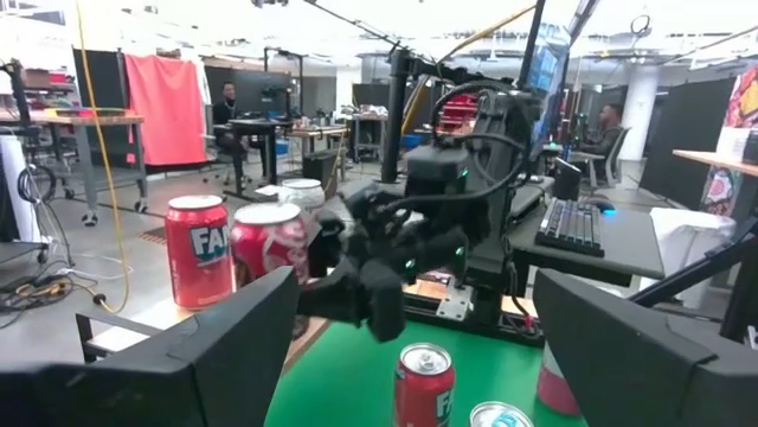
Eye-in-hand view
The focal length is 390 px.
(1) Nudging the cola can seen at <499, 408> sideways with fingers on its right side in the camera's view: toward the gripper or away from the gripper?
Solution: toward the gripper
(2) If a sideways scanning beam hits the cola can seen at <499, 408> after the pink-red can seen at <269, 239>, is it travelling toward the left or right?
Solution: right
